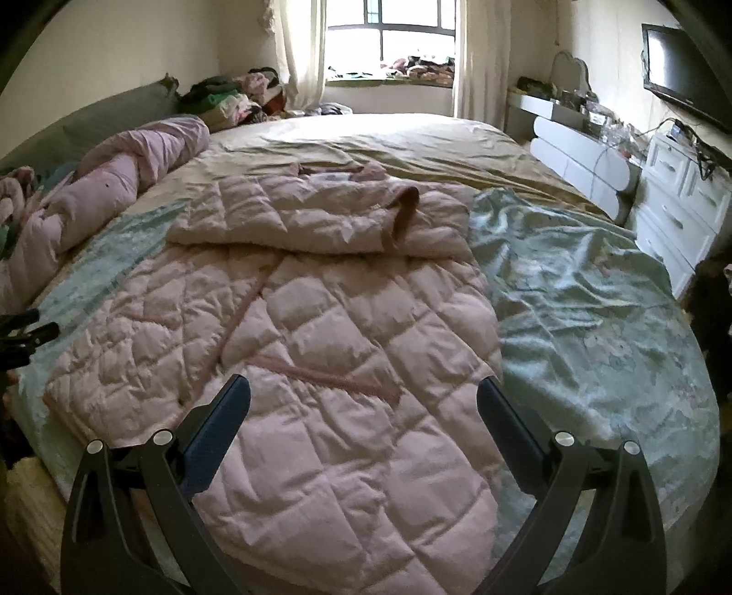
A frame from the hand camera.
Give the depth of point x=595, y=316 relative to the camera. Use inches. 11.0in.
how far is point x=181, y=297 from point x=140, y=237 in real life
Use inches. 16.7in.
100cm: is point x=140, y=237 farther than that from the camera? Nope.
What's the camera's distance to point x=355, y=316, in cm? 26.6cm.
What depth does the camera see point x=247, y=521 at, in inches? 5.0in.
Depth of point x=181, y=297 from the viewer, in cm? 29.8cm.
